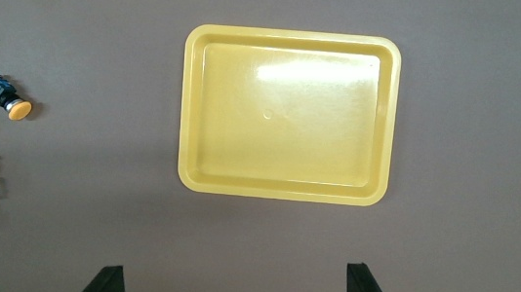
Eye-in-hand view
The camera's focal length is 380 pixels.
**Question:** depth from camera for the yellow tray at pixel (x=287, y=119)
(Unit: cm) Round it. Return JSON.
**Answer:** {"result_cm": 61}

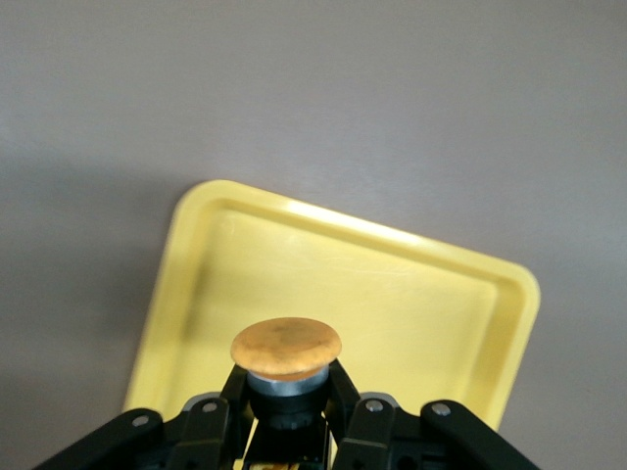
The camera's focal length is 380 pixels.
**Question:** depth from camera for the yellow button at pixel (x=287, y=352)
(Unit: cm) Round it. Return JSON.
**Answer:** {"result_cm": 12}

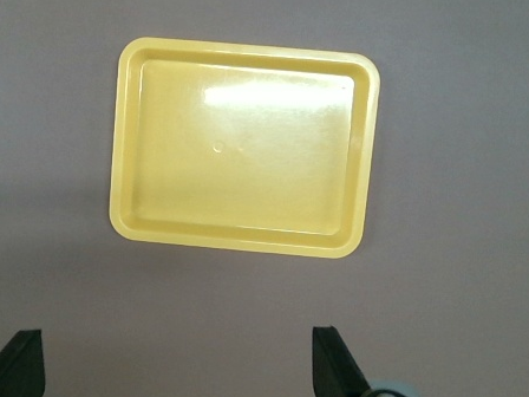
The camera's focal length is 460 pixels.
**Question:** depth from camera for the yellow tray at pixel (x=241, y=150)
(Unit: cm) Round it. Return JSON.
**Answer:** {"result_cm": 61}

